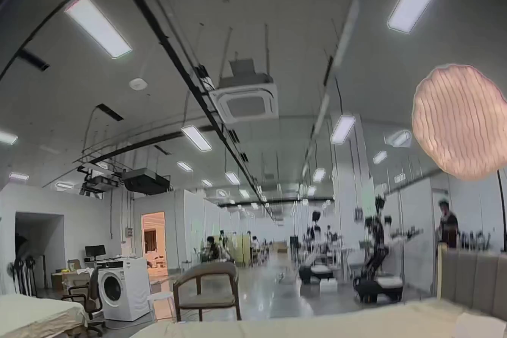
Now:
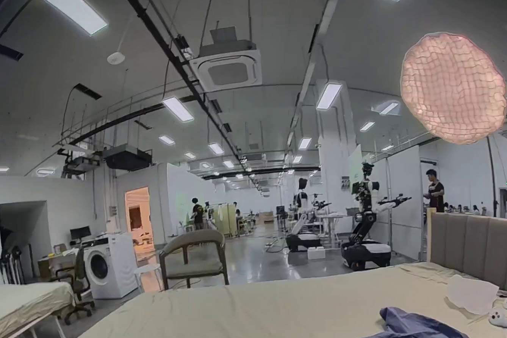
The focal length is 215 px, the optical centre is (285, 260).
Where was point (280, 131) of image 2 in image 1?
[296, 162]
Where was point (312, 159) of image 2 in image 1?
[326, 190]
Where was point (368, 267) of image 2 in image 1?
[380, 302]
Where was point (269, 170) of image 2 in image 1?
[284, 200]
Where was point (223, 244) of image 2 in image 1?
[236, 277]
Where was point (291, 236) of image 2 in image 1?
[303, 268]
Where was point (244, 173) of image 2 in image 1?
[259, 202]
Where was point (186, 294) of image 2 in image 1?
[199, 328]
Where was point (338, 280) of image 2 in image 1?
[348, 320]
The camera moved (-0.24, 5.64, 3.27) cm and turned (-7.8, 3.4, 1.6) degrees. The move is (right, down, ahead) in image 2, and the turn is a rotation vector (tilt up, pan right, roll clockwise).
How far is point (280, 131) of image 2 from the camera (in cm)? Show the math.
Same point in image 1: (296, 162)
Lens distortion: too large to triangulate
Depth ≈ 790.3 cm
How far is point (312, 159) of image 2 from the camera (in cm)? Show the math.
Same point in image 1: (326, 190)
Lens distortion: too large to triangulate
Depth ≈ 791.2 cm
